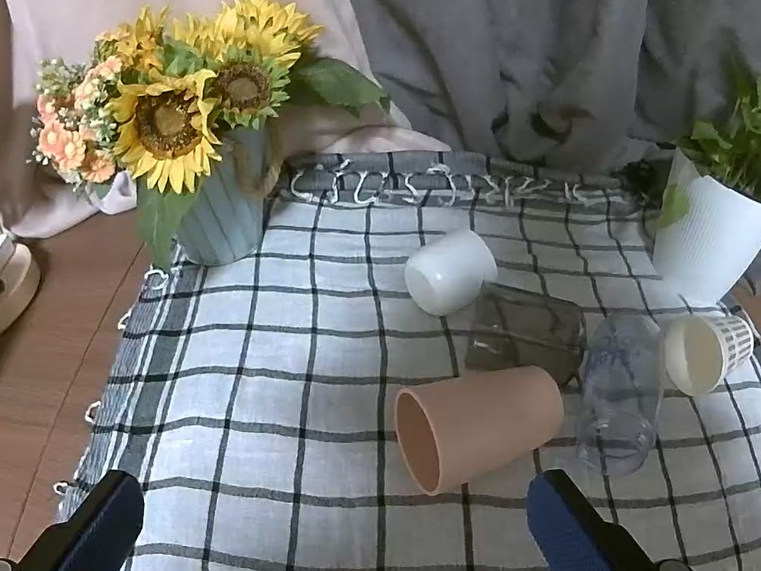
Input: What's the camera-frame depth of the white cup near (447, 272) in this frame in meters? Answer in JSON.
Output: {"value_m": 0.392}
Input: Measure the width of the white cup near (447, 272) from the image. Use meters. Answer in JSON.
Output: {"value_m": 0.083}
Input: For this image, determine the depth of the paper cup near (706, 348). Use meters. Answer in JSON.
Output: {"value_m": 0.316}
